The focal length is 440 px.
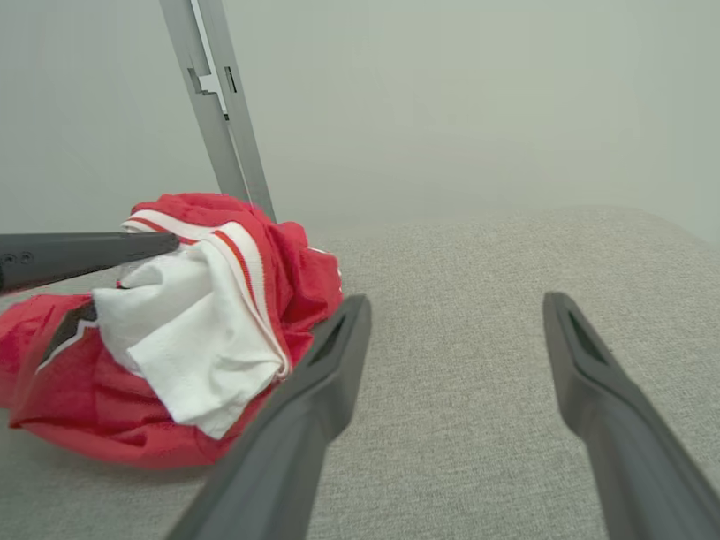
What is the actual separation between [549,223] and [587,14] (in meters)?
0.415

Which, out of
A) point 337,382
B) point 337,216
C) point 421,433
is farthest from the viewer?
point 337,216

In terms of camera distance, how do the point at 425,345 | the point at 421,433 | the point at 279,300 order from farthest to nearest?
the point at 425,345
the point at 279,300
the point at 421,433

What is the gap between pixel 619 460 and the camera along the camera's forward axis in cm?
6.2

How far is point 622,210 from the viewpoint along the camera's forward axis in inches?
17.94

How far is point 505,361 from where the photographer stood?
264 millimetres

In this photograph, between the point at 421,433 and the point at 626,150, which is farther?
the point at 626,150

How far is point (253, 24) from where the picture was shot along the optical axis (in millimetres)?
644

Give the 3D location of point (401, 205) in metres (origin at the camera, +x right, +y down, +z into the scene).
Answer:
(0.075, -0.114, 0.777)

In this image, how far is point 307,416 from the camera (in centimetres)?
7.7

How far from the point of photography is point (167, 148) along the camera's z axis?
74.2cm

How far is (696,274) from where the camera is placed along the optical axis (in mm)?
324

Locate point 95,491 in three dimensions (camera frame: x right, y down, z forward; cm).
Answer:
(-12.7, 10.8, 23.3)

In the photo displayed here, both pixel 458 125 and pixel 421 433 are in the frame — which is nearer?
pixel 421 433

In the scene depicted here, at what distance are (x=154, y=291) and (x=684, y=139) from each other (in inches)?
34.28

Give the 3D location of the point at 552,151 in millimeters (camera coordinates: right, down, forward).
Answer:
(336, -209, 723)

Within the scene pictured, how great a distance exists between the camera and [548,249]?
0.379m

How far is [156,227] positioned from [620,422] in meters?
0.261

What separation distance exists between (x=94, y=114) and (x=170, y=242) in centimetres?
59.2

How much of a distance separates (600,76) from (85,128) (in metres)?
0.809

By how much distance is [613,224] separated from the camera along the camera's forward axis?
1.368 ft

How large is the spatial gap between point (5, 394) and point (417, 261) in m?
0.289
